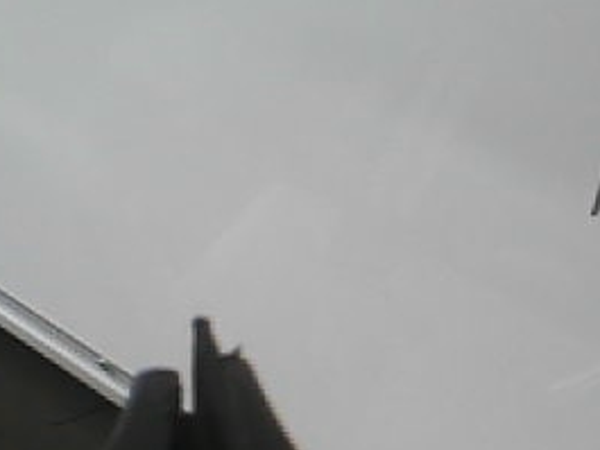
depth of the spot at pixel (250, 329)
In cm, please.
46
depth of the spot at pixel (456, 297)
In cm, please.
41
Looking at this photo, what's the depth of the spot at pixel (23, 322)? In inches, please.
20
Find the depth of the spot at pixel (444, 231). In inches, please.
16
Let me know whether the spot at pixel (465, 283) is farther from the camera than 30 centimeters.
yes
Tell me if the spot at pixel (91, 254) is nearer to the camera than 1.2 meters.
yes
